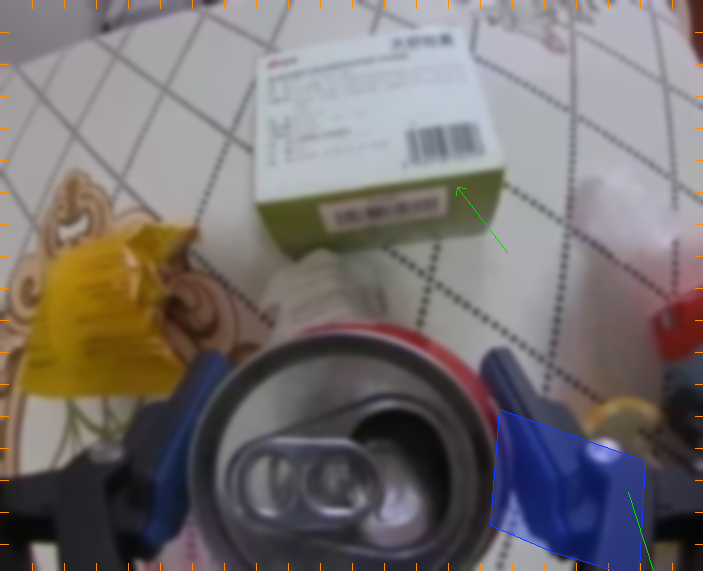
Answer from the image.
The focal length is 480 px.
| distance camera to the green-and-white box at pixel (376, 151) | 154 mm |
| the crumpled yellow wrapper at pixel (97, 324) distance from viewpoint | 169 mm |
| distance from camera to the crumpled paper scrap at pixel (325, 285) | 181 mm |
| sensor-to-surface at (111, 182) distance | 239 mm |
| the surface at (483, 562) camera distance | 168 mm |
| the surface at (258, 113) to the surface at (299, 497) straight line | 132 mm |
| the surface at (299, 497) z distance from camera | 84 mm |
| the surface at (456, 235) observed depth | 197 mm |
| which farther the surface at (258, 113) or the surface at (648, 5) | the surface at (648, 5) |
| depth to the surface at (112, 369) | 171 mm |
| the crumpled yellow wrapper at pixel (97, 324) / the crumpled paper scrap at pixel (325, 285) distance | 91 mm |
